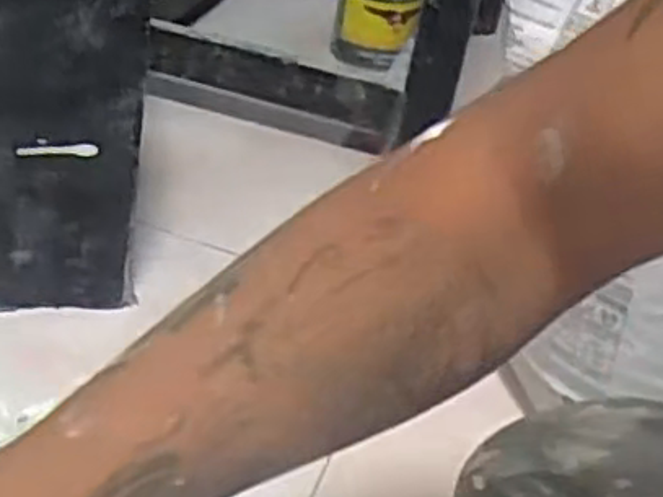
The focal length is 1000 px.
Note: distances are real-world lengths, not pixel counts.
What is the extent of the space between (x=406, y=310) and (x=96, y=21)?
0.391 m

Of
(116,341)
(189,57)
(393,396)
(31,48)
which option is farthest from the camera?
(189,57)

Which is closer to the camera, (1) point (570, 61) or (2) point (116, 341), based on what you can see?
(1) point (570, 61)

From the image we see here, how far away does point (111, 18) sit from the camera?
64.4cm

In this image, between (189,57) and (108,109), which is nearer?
(108,109)

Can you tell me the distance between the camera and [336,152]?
41.79 inches

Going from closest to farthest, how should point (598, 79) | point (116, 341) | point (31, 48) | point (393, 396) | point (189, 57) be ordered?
point (598, 79) < point (393, 396) < point (31, 48) < point (116, 341) < point (189, 57)

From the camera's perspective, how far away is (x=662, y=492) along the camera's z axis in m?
0.490

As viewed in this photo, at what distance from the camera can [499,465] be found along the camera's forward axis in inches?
22.11

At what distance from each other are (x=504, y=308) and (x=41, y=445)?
16.0cm

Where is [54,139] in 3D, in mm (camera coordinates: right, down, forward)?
(-195, -76, 685)

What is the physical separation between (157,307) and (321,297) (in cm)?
48.3

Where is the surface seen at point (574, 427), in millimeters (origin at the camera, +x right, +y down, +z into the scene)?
(127, 93, 560)

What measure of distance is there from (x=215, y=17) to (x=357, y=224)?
1.145 metres

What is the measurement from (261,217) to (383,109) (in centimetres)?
16.7

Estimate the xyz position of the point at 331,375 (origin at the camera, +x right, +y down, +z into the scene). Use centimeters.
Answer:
(-0.1, 4.1, 33.8)

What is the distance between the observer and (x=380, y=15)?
1.206 meters

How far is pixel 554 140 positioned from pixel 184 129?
30.61 inches

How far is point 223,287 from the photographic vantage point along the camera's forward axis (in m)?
0.347

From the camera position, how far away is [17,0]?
2.025 ft

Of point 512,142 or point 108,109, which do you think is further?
point 108,109

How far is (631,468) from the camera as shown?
1.671ft

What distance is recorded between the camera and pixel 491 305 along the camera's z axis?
34.8cm
